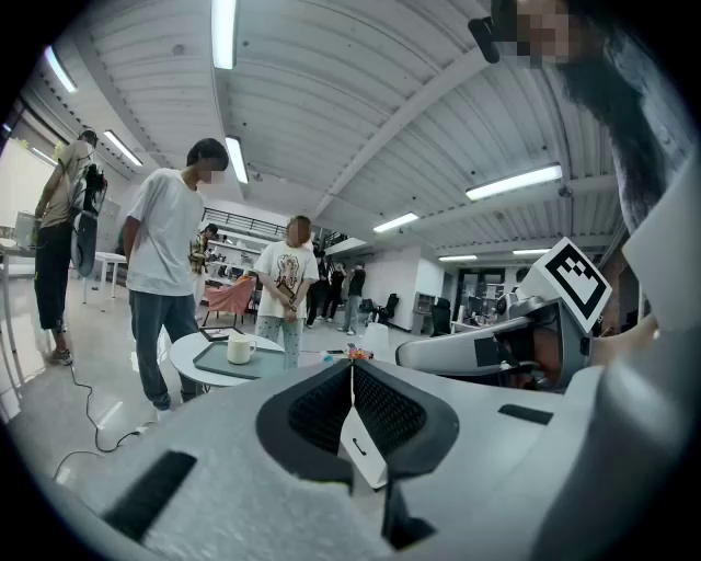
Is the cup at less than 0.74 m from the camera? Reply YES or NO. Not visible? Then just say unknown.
YES

